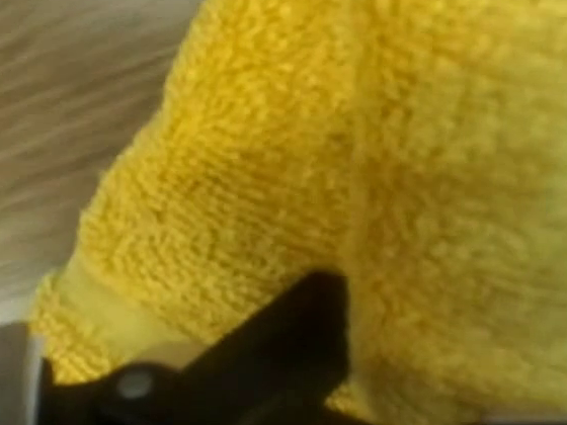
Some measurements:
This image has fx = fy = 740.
Prompt: What distance is there between the point at (97, 244) and the towel located at (484, 110)?
Response: 81 mm.

Prompt: What depth does the camera see the towel located at (484, 110) at?
Response: 119 mm.

Prompt: What's nearer the camera in this picture, the point at (124, 388) or the point at (97, 244)?
Response: The point at (124, 388).

Prompt: Say how far the point at (310, 213) is from the point at (172, 51).
Response: 41 mm.

